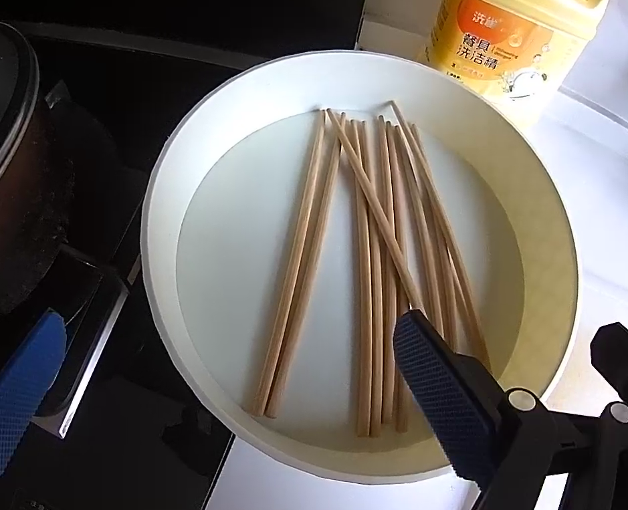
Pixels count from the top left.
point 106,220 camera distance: 9.1in.
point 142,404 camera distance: 9.4in.
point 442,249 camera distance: 11.3in.
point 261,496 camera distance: 9.1in.
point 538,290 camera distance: 10.8in.
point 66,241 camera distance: 8.4in.
